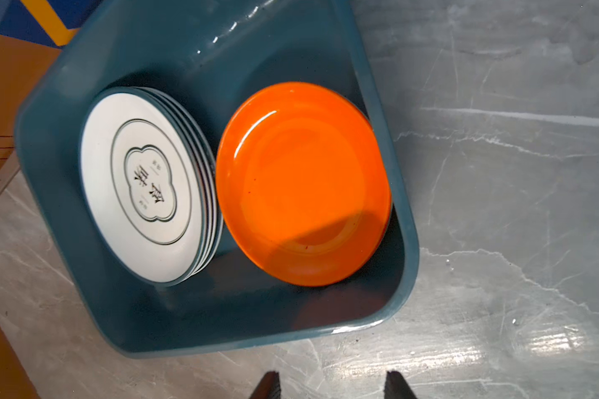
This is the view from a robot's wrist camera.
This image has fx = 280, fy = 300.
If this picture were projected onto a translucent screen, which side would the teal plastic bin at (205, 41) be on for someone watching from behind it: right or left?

right

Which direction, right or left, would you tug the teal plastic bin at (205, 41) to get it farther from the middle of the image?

left

